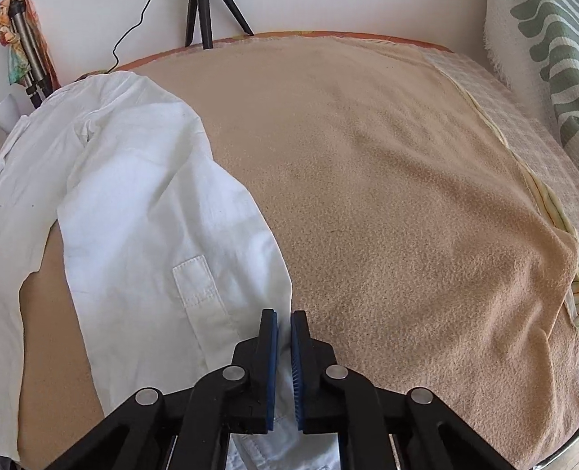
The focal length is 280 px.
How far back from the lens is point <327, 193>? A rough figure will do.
17 centimetres.
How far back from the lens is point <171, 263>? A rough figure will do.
14 centimetres.
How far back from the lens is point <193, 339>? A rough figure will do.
12 centimetres.
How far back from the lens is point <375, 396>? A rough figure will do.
7 centimetres.
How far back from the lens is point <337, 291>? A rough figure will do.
13 centimetres.
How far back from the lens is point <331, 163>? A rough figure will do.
18 centimetres.
